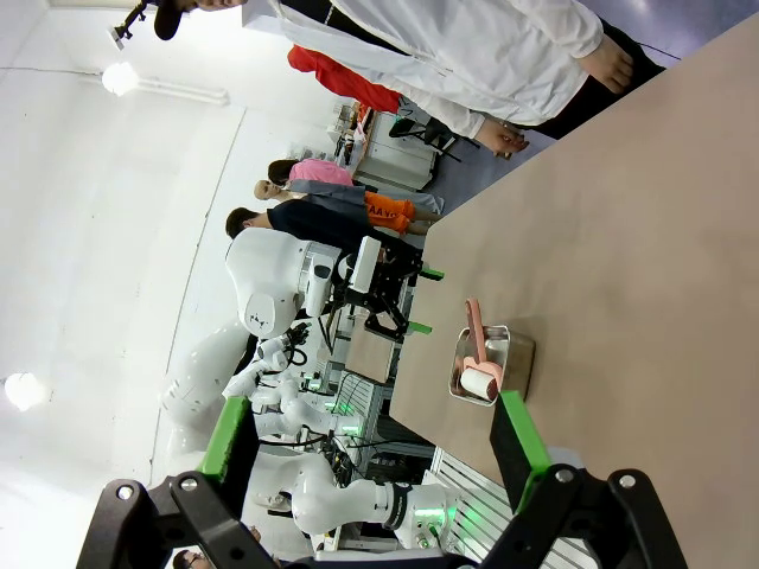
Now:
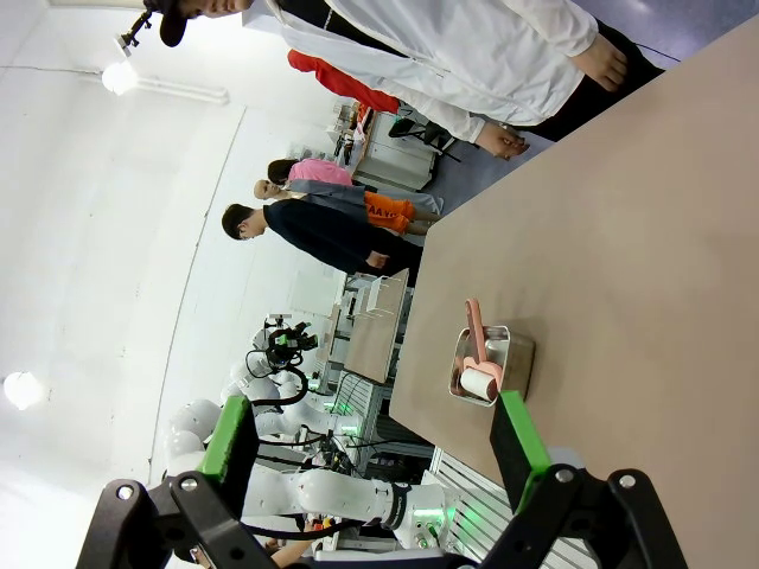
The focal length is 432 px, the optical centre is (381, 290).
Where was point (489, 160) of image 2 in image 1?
[489, 160]
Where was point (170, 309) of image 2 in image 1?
[170, 310]
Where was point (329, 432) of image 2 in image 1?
[329, 432]
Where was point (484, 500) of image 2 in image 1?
[485, 500]
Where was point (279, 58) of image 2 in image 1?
[279, 59]
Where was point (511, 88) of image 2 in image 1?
[513, 89]
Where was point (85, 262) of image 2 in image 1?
[86, 263]
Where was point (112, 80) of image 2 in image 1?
[112, 80]
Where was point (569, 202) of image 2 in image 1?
[569, 201]
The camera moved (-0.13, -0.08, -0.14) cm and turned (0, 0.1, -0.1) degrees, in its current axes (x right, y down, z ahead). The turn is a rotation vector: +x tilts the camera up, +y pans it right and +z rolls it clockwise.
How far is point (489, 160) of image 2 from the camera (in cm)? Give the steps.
Same point in image 1: (489, 160)
Lens distortion: small
With the camera's turn undone = (489, 160) rotated by (0, -0.1, 0.1) degrees = (488, 160)
Shift in x = 488 − 489 = -1 px, too small to triangulate
Depth ≈ 304.3 cm
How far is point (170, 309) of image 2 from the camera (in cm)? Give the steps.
Same point in image 1: (170, 310)
Lens distortion: too large to triangulate
Depth ≈ 483.4 cm
